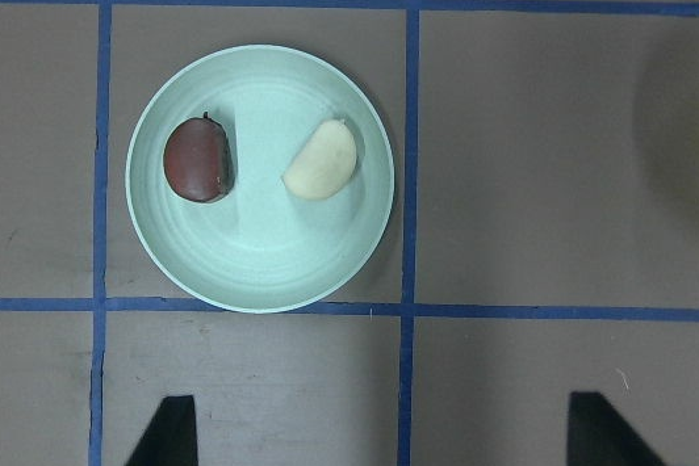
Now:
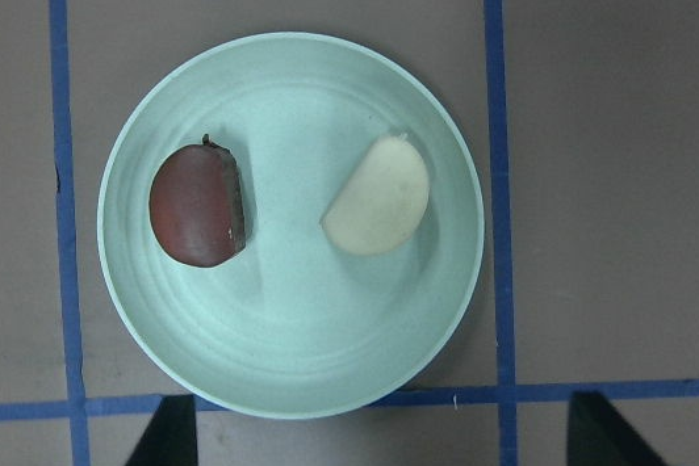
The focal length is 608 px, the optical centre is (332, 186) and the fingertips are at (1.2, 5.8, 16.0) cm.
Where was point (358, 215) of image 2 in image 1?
[306, 171]
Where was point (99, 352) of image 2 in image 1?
[118, 264]
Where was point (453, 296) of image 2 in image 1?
[370, 235]
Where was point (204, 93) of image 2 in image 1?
[206, 84]
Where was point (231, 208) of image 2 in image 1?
[220, 163]
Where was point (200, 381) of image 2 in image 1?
[190, 284]
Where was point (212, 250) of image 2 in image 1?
[205, 189]
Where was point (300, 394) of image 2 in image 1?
[259, 298]
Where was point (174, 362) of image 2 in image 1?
[172, 270]
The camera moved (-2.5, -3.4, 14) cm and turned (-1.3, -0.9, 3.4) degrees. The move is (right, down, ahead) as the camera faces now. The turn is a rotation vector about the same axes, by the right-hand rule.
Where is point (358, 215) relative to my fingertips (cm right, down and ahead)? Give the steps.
Same point in image 1: (306, 171)
Lens distortion: small
With the camera's turn undone = (306, 171) rotated by (1.3, 0.9, -3.4) degrees = (314, 158)
Parallax in y = 158 - 215 = -57 px
Pixels from centre = 158 - 186 = -28 px
Depth = (focal length × move down - pixels from centre × move ahead) / parallax = (608 × (-3.4) - (-28) × 14) / (-57) = (-2067.2 - (-392)) / (-57) = -1675.2 / (-57) = 29.4 cm
Right of the camera = (x - centre x) × depth / focal length = (358 - 332) × 29.4 / 608 = 1.3 cm
Down from the camera = (y - centre y) × depth / focal length = (215 - 186) × 29.4 / 608 = 1.4 cm
Offset = (right, down, depth) - fingertips = (1.3, 1.4, 29.4) - (1.2, 5.8, 16.0) = (0.1, -4.4, 13.4) cm
Between the fingers? no
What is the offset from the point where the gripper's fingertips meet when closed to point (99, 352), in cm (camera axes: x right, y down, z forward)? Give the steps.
Same point in image 1: (118, 264)
Lens distortion: small
With the camera's turn undone = (118, 264) rotated by (1.3, 0.9, -3.4) degrees = (134, 262)
Parallax in y = 262 - 352 = -90 px
Pixels from centre = 262 - 186 = 76 px
Depth = (focal length × move down - pixels from centre × move ahead) / parallax = (608 × (-3.4) - 76 × 14) / (-90) = (-2067.2 - 1064) / (-90) = -3131.2 / (-90) = 34.8 cm
Right of the camera = (x - centre x) × depth / focal length = (99 - 332) × 34.8 / 608 = -13.3 cm
Down from the camera = (y - centre y) × depth / focal length = (352 - 186) × 34.8 / 608 = 9.5 cm
Offset = (right, down, depth) - fingertips = (-13.3, 9.5, 34.8) - (1.2, 5.8, 16.0) = (-14.5, 3.7, 18.8) cm
Between the fingers? no
